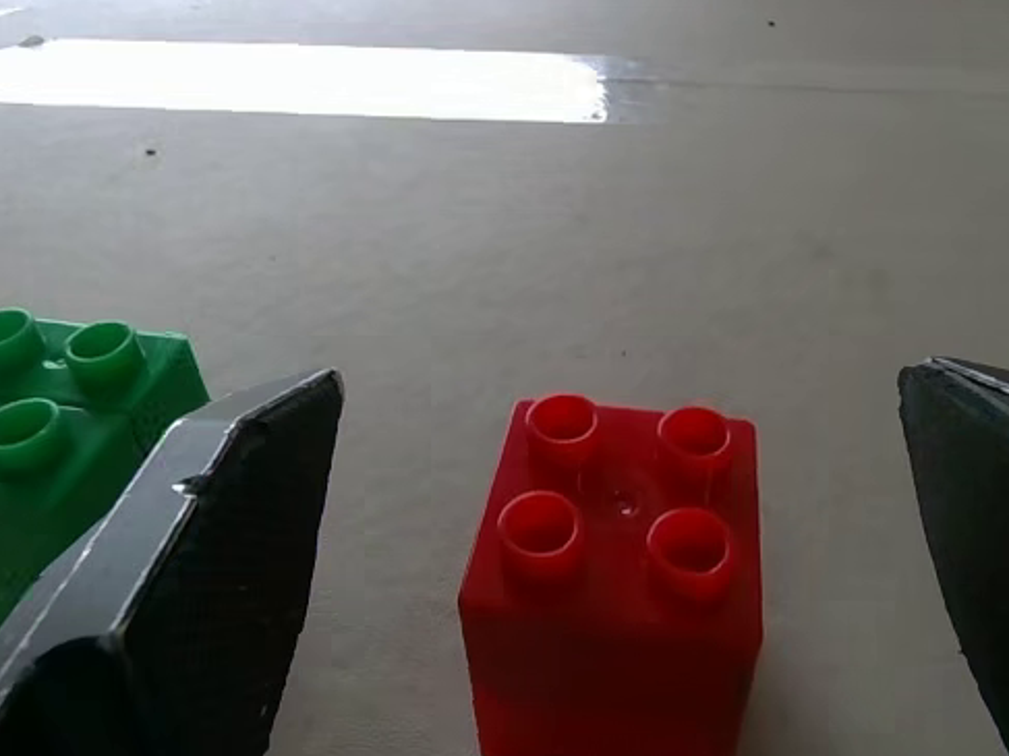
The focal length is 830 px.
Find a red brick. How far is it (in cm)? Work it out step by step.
Location: (618, 595)
Opposite edges: (466, 569), (762, 612)
Span in the image = sqrt((762 - 466)**2 + (612 - 569)**2) = 299 px
Actual span ~ 3.1 cm
Distance from the camera = focal length * actual span / span in the image = 830 * 3.1 / 299 = 8.6 cm
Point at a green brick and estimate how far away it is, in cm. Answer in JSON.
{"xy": [23, 448], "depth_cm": 9.7}
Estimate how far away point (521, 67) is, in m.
0.273
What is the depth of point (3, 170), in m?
0.227
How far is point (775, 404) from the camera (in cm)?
14.8
